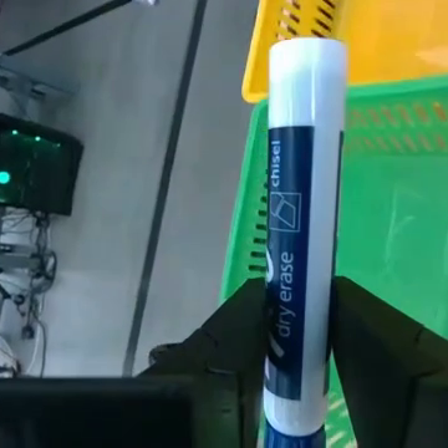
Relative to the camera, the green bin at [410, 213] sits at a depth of 7.7 inches.
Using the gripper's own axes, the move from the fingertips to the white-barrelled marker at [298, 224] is 0.1 inches to the left, 1.0 inches up and 0.6 inches back.
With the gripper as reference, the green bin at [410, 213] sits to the right.
